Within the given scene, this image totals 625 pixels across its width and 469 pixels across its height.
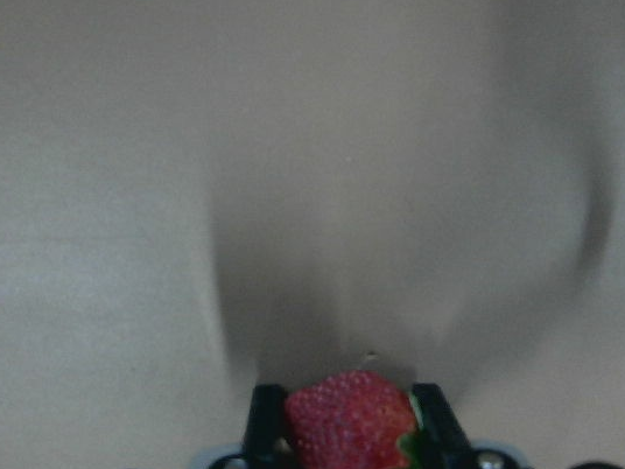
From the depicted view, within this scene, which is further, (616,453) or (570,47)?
(616,453)

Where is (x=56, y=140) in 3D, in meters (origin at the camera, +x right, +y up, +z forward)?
(-0.060, 0.022, 0.125)

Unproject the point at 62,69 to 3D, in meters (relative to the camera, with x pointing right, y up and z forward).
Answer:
(-0.056, 0.037, 0.120)

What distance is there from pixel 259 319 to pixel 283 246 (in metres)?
0.02

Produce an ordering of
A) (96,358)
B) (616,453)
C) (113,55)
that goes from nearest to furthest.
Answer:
1. (113,55)
2. (96,358)
3. (616,453)

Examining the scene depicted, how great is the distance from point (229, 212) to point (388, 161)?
0.04 meters

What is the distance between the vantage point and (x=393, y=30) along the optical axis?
0.12 meters

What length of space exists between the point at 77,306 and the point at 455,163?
0.10m

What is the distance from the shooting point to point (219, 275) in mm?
140

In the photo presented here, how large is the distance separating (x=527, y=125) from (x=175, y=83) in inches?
3.39

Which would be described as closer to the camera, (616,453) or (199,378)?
(199,378)

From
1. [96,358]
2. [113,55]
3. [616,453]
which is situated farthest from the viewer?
[616,453]

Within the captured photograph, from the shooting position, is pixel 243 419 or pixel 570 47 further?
pixel 243 419

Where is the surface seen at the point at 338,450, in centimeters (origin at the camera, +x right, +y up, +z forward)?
(0.6, -5.3, 13.3)

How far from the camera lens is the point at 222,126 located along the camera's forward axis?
0.13m

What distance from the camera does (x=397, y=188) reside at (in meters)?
0.14

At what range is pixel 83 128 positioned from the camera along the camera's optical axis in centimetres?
12.4

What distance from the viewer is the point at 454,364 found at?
156 mm

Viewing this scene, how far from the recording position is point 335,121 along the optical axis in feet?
0.43

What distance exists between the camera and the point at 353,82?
12.7cm

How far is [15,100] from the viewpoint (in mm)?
121

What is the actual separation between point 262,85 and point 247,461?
8.3 centimetres

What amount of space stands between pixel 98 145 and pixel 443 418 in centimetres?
10.7
